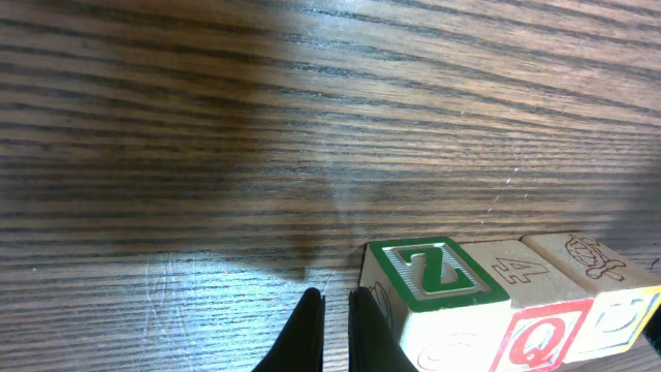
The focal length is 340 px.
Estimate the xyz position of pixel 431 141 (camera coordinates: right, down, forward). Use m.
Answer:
(0.028, -0.013, 0.095)

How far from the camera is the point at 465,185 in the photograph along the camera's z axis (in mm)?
105

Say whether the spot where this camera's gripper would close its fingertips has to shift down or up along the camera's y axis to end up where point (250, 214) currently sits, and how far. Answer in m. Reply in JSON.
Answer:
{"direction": "up", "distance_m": 0.026}

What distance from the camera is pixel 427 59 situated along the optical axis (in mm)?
84

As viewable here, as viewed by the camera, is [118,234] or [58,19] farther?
[118,234]

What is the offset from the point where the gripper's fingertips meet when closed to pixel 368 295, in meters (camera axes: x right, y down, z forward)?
(0.010, -0.006, -0.009)

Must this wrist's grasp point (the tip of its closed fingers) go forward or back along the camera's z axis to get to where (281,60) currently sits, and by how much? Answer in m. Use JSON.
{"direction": "back", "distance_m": 0.020}

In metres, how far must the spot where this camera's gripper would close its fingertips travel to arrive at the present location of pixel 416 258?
0.03

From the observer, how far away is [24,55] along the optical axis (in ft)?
0.21

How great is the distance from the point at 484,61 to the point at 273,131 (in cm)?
5.9

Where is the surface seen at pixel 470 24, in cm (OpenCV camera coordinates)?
(3.5, -4.1, 8.3)

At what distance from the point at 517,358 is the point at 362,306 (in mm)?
56

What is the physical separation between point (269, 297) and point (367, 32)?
0.08 m

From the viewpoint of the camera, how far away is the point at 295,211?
0.09 meters

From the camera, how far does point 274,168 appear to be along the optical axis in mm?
86

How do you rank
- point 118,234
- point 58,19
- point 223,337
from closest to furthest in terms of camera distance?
1. point 58,19
2. point 118,234
3. point 223,337

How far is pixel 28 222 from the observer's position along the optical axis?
0.251 ft

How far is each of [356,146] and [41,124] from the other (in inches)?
2.76

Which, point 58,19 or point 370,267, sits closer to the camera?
point 58,19

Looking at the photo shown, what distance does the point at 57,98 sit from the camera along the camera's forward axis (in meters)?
0.07

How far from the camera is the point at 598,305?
0.10 m

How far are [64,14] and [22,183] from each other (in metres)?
0.04

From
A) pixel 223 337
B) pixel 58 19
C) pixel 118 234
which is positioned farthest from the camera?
pixel 223 337

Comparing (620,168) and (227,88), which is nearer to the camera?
(227,88)

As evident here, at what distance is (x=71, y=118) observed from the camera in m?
0.07

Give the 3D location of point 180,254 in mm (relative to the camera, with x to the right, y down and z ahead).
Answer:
(-41, 18, 90)

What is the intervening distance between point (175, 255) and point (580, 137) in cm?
13.0
